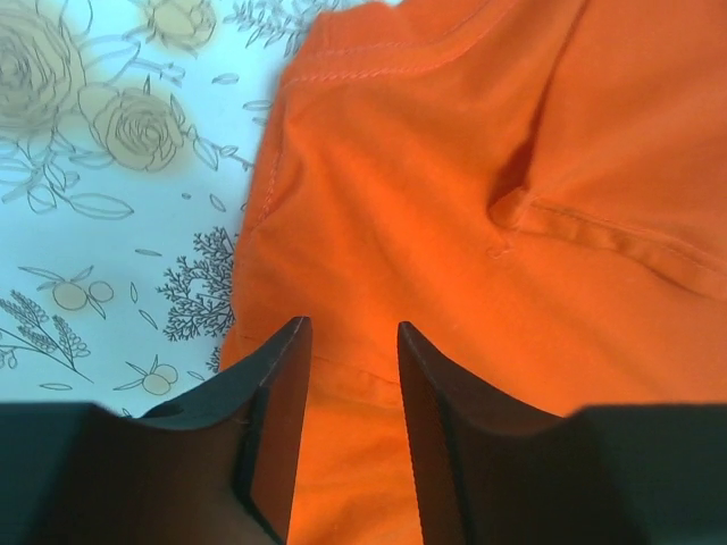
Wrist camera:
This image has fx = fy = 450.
<question>Quick one: depth of the surface at (485, 218) (centimetres)? Return JSON.</question>
<answer>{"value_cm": 18.2}</answer>
<question>Need the closer of the surface at (168, 39) and the surface at (536, 211) to the camera. Return JSON.</question>
<answer>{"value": "surface at (168, 39)"}</answer>
<question>What's the z-distance of the surface at (349, 130) from the camera (centimetres)? Return JSON.</question>
<answer>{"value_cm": 15.5}</answer>
<question>The surface at (73, 135) is less than 31 centimeters from camera, true? Return JSON.</question>
<answer>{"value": true}</answer>
<question>From where this photo was taken, how far away is the surface at (344, 501) (centimetres)? Return JSON.</question>
<answer>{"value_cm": 21.2}</answer>
